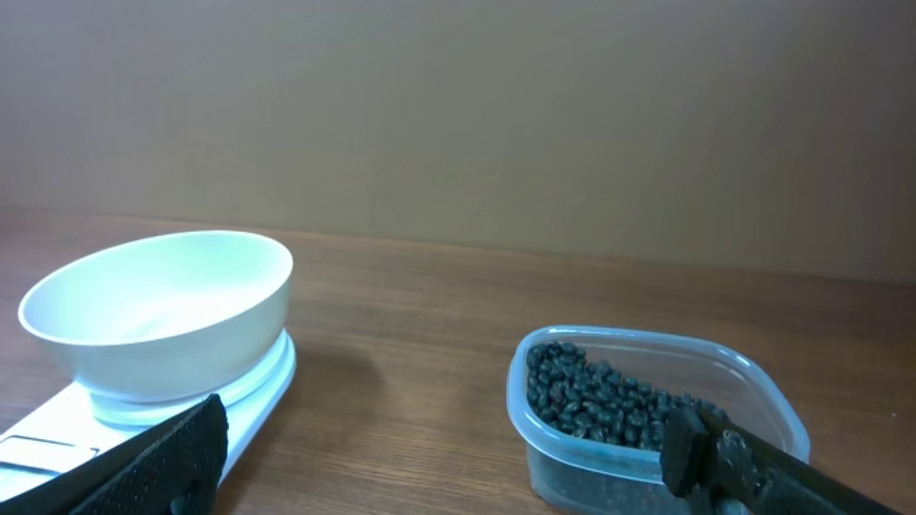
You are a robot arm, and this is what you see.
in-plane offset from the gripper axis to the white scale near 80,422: left by 249 mm / down by 157 mm
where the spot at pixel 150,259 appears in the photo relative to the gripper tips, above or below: above
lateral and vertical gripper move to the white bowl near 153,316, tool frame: left by 249 mm / down by 132 mm
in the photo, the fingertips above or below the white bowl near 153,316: below
